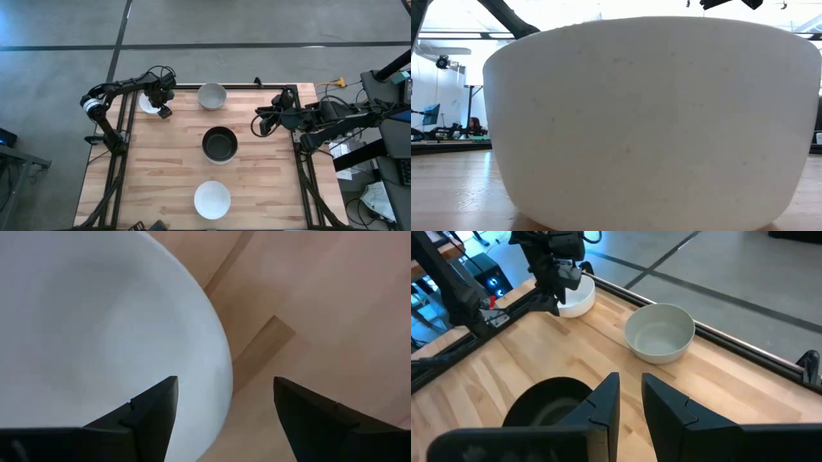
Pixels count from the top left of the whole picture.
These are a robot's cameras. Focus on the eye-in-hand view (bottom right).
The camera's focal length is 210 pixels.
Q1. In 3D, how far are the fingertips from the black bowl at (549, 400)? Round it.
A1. 30cm

